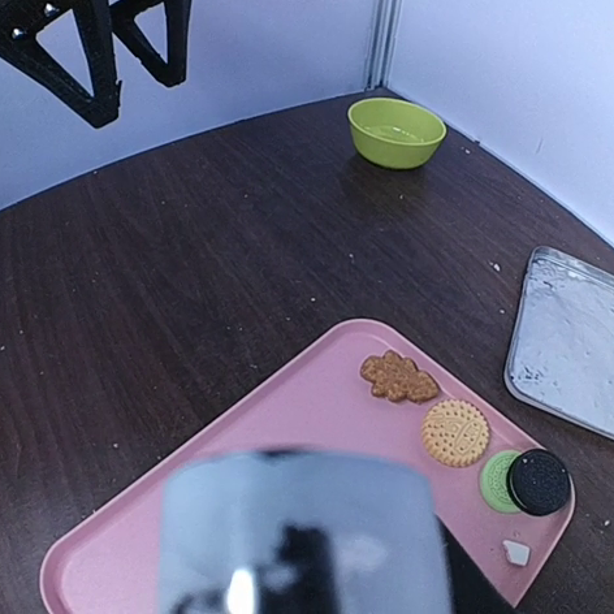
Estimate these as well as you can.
Query: If you swept your gaze across the photo from one side edge to the other, which edge, left or right, should you start from to reach the black cookie as late as possible?
Result: left
Query: Which way should the camera turn, left or right, for the tray near (597,360) to still be visible after whatever is at the centre of the current view has left the frame?
Result: right
